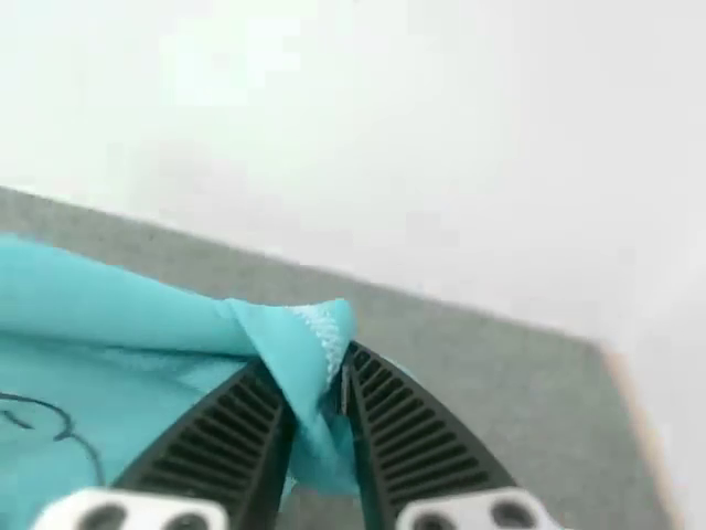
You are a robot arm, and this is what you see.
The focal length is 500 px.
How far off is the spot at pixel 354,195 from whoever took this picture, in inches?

22.3 in.

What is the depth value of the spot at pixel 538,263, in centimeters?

63.6 cm.

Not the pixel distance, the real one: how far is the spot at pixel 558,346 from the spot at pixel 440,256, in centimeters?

19.6 cm.

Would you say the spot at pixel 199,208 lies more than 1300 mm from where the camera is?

No.

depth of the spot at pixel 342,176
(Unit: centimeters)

55.0 cm.

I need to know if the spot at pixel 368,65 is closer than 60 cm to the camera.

Yes.

